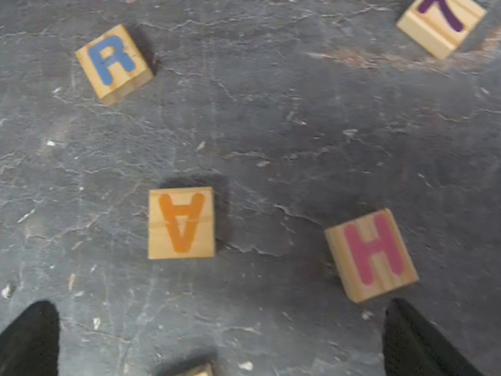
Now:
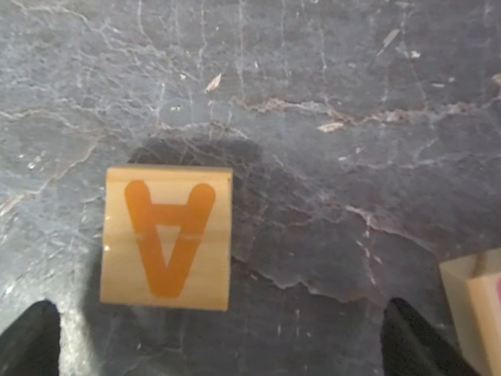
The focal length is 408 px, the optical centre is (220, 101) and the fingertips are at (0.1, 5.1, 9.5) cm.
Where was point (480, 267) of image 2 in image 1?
[339, 225]
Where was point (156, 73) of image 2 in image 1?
[170, 143]
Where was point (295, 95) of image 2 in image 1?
[243, 148]
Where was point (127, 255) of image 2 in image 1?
[161, 233]
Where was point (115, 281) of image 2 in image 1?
[156, 247]
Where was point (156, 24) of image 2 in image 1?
[169, 117]
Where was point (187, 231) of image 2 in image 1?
[191, 217]
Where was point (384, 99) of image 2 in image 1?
[289, 147]
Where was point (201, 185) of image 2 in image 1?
[197, 194]
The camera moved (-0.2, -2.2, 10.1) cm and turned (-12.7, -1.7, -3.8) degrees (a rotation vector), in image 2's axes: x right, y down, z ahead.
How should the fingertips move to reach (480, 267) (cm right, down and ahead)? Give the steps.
In image 1: (339, 225)
Lens distortion: small
With the camera's turn undone = (339, 225) rotated by (12.7, 1.7, 3.8) degrees = (342, 139)
Parallax in x = 342 - 480 = -138 px
Pixels from centre = 342 - 220 = 122 px
Depth = (focal length · move right - pixels from centre · move ahead) / parallax = (408 · (-0.2) - 122 · 10.1) / (-138) = (-81.6 - 1232.2) / (-138) = -1313.8 / (-138) = 9.5 cm
Right of the camera ≈ 6.0 cm
Down from the camera ≈ 3.6 cm
Offset = (right, down, depth) - fingertips = (6.0, 3.6, 9.5) - (0.1, 5.1, 9.5) = (5.9, -1.5, 0.0) cm
Between the fingers? no
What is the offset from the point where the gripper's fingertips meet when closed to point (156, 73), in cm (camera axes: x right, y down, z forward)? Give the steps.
In image 1: (170, 143)
Lens distortion: small
With the camera's turn undone = (170, 143) rotated by (12.7, 1.7, 3.8) degrees = (183, 49)
Parallax in x = 183 - 156 = 27 px
Pixels from centre = 183 - 220 = -37 px
Depth = (focal length · move right - pixels from centre · move ahead) / parallax = (408 · (-0.2) - (-37) · 10.1) / 27 = (-81.6 - (-373.7)) / 27 = 292.1 / 27 = 10.8 cm
Right of the camera = (x - centre x) · depth / focal length = (156 - 220) · 10.8 / 408 = -1.7 cm
Down from the camera = (y - centre y) · depth / focal length = (73 - 101) · 10.8 / 408 = -0.7 cm
Offset = (right, down, depth) - fingertips = (-1.7, -0.7, 10.8) - (0.1, 5.1, 9.5) = (-1.8, -5.8, 1.3) cm
Between the fingers? no
